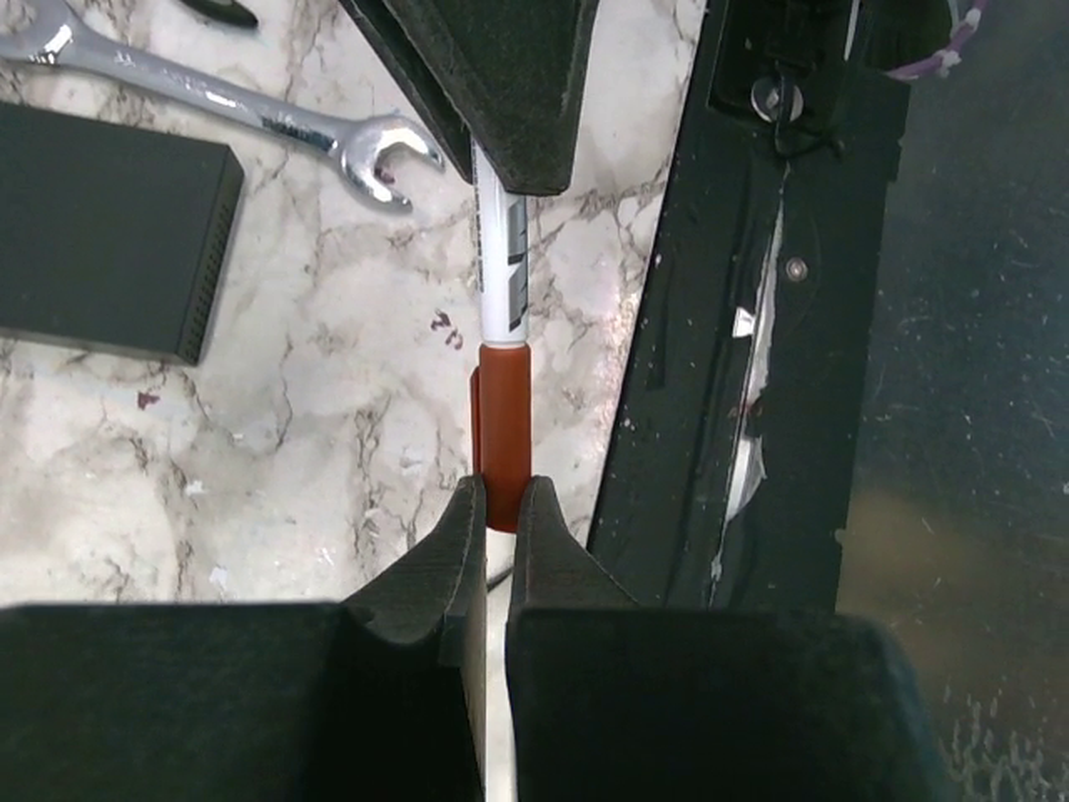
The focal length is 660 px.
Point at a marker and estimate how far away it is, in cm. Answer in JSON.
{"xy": [503, 375], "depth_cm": 13.5}
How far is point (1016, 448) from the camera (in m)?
0.344
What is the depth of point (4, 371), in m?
0.283
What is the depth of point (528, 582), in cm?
8.7
